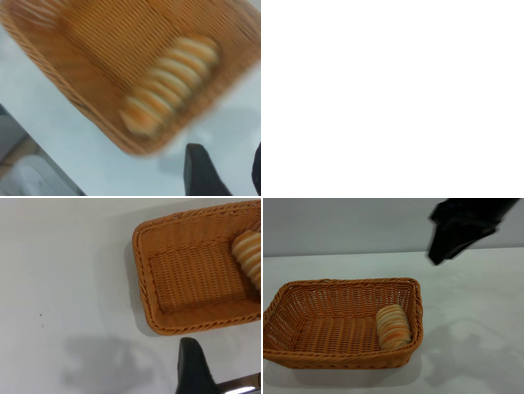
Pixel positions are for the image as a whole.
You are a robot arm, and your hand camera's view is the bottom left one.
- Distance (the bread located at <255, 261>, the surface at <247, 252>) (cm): 2.4
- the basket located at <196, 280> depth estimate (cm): 53.4
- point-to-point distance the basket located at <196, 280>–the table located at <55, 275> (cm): 27.7
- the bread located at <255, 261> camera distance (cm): 49.3
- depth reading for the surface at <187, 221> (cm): 48.5
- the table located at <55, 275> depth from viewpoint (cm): 53.3
